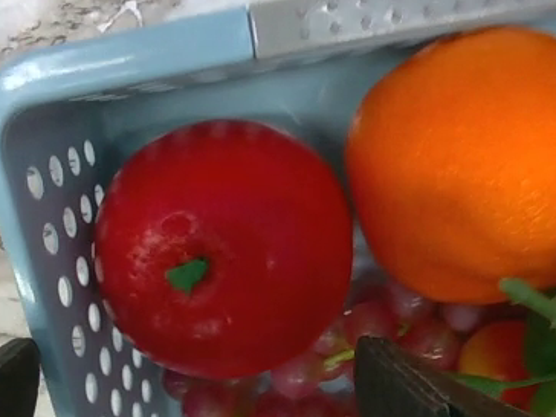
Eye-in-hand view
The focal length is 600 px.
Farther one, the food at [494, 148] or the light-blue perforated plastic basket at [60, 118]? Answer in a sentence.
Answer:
Of the two, the food at [494, 148] and the light-blue perforated plastic basket at [60, 118], the farther is the light-blue perforated plastic basket.
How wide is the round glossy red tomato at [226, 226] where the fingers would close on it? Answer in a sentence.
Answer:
Edge to edge, the round glossy red tomato at [226, 226] spans 0.070 metres.
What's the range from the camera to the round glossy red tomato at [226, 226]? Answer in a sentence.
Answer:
Measured from the camera, the round glossy red tomato at [226, 226] is 0.151 metres away.
